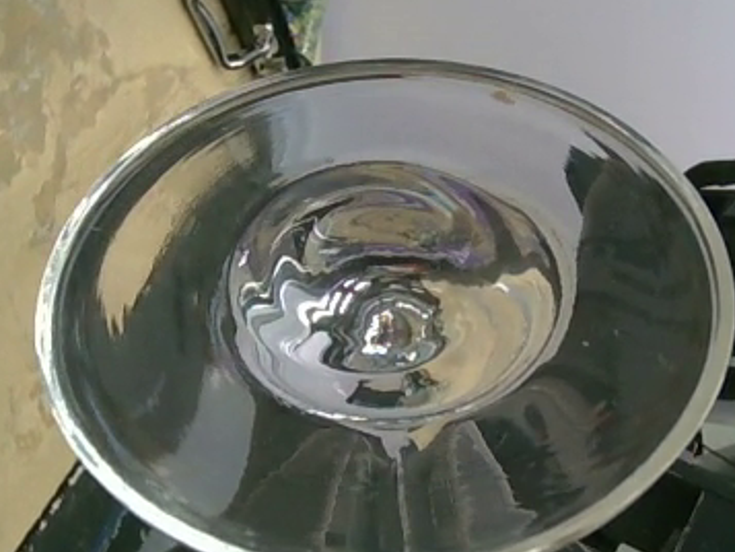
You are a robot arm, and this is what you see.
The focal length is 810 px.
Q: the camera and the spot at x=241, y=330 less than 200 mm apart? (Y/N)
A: Y
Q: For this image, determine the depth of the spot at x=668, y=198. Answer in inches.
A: Looks like 4.0 in.
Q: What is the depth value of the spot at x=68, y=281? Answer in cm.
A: Its depth is about 9.5 cm.
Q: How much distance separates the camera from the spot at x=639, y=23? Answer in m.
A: It's roughly 0.825 m from the lens.
